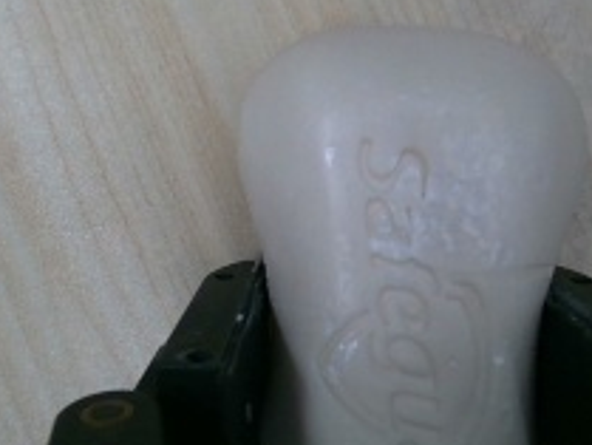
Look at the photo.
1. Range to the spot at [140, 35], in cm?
~11.1 cm.
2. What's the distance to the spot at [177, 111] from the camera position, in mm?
~111 mm.
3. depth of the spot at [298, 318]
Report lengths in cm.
~7.5 cm.
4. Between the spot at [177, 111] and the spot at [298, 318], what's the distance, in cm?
~5.2 cm.
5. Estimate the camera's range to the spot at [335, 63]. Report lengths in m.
~0.076 m.
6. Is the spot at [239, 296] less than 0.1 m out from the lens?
Yes.
